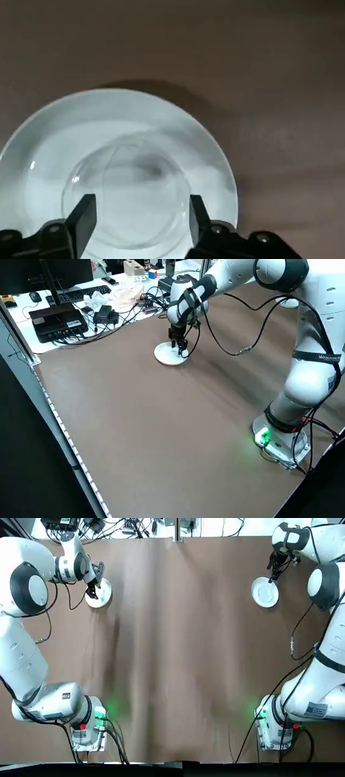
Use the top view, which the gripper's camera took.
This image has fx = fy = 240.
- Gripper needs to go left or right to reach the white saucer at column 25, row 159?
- left
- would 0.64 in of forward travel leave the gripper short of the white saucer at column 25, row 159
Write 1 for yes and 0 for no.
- 1
